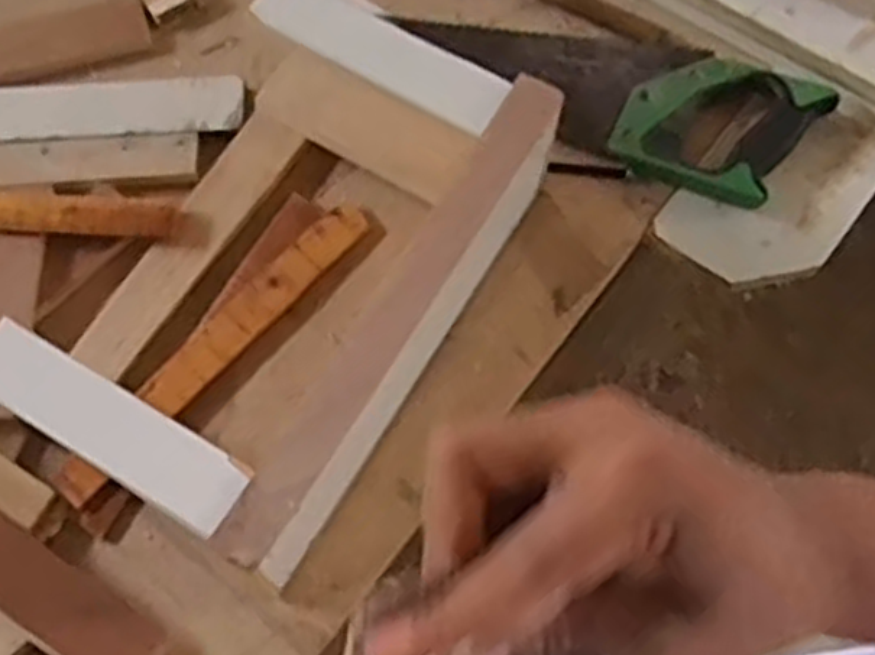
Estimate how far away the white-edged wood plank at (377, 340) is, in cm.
69.0
